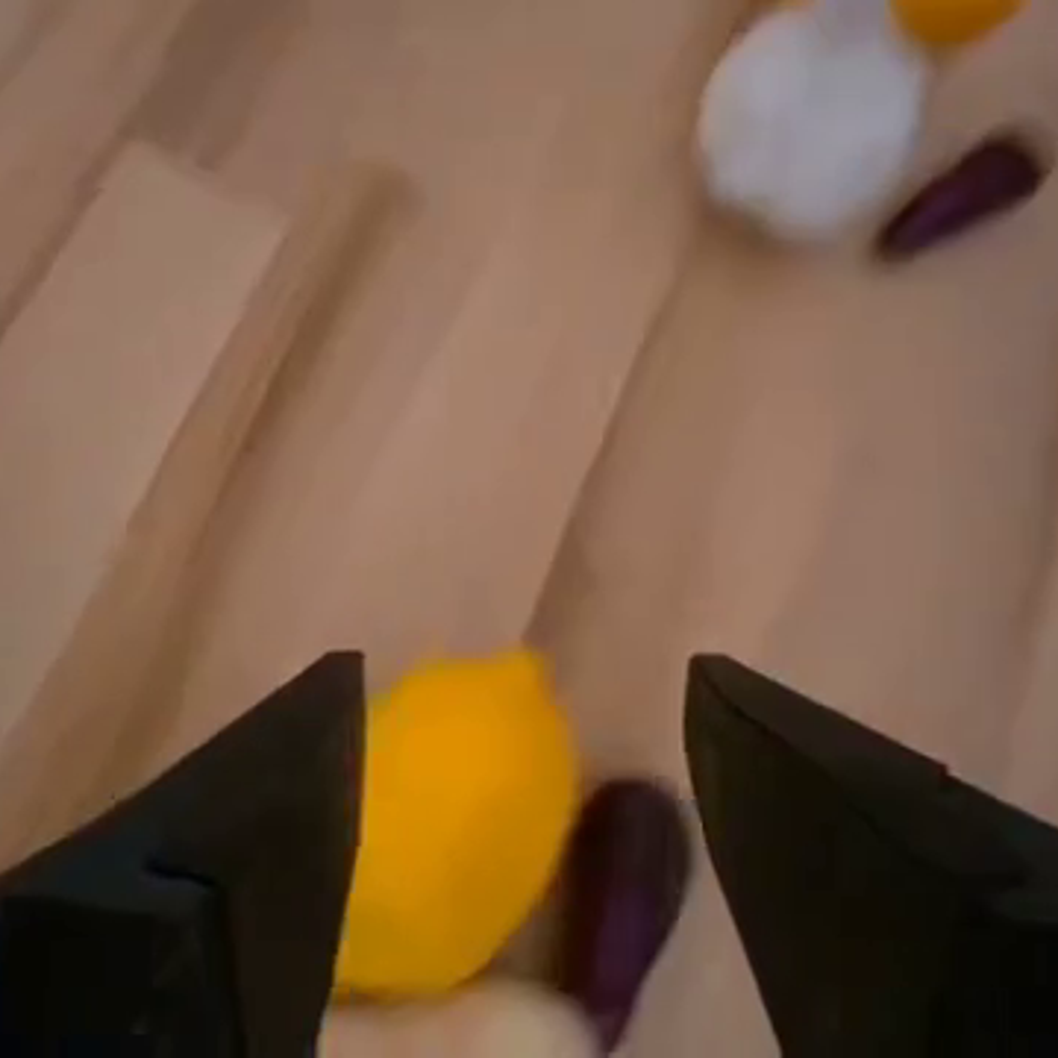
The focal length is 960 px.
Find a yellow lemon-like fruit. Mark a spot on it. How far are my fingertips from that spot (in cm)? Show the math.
Where the fingertips would meet: pixel (539, 705), depth ~ 11.0 cm
Yellow lemon-like fruit: pixel (474, 777), depth ~ 17.4 cm
Forward = object depth - fingertip depth = 17.4 - 11.0 = 6.4 cm
Right of the fingertips ~ -0.6 cm
Down from the fingertips ~ 2.4 cm
Straight-line distance = sqrt(forward**2 + right**2 + down**2) = sqrt(6.4**2 + (-0.6)**2 + 2.4**2) = 6.9 cm
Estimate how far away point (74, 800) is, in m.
0.20
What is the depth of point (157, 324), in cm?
21.5
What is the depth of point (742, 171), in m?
0.24
